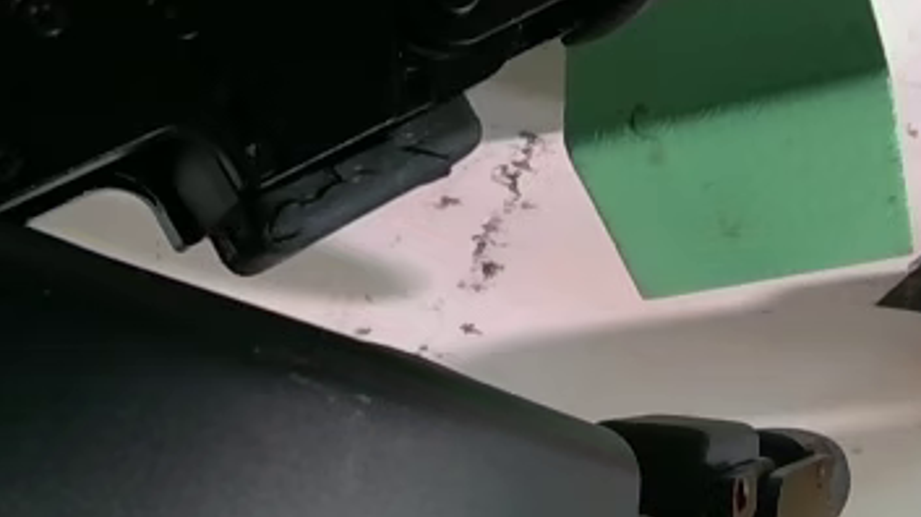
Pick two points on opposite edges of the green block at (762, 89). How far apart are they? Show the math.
True size ≈ 4.7 cm
Endpoints: (566, 125), (884, 68)
Apparent size = sqrt((884 - 566)^2 + (125 - 68)^2) = 323 px
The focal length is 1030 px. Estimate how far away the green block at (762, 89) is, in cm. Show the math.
Depth = focal length * true size / apparent size = 1030 * 4.7 / 323 = 15.0 cm
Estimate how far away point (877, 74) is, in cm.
14.3
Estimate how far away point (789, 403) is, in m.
0.314
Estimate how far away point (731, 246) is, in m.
0.171
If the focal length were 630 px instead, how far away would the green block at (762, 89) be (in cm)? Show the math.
Depth = focal length * true size / apparent size = 630 * 4.7 / 323 = 9.2 cm
